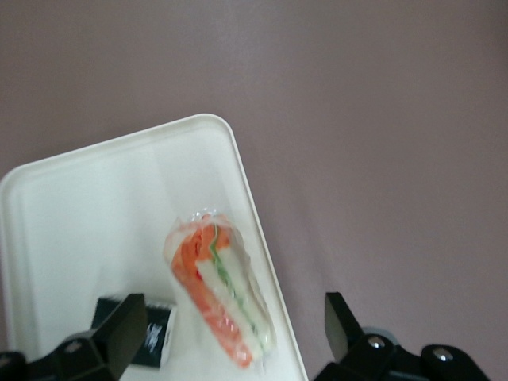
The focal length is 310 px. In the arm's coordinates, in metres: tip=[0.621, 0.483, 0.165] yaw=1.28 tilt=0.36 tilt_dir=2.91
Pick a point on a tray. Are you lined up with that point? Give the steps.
Tray: at (89, 213)
Going straight down, the gripper lands at: (251, 281)
Gap right in the picture ≈ -0.180 m
Gap up in the picture ≈ 0.072 m
Picture right, in the arm's axes = (cos(yaw), sin(yaw)) = (cos(1.28), sin(1.28)) = (0.287, 0.958)
Picture up, in the arm's axes = (-sin(yaw), cos(yaw)) = (-0.958, 0.287)
Move = gap right × picture right + gap up × picture up = -0.180 × (0.287, 0.958) + 0.072 × (-0.958, 0.287) = (-0.121, -0.152) m
New position = tip + move = (0.621, 0.483) + (-0.121, -0.152) = (0.500, 0.331) m
Distance to move = √((-0.121)² + (-0.152)²) = 0.194 m
Lined up (within 0.02 m)? 0.194 ≥ 0.02, so no
